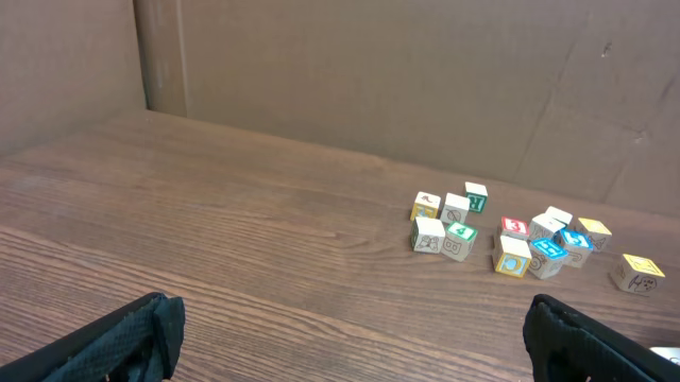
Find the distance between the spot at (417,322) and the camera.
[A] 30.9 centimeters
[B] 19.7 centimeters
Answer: A
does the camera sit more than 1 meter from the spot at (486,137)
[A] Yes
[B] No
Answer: B
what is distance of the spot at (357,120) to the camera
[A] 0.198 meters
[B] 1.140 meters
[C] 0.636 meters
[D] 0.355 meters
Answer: C
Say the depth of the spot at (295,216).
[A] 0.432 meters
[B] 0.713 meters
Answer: A
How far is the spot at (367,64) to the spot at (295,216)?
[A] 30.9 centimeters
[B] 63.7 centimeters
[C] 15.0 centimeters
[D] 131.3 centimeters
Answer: A
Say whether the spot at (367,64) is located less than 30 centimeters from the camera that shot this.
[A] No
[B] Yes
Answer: A
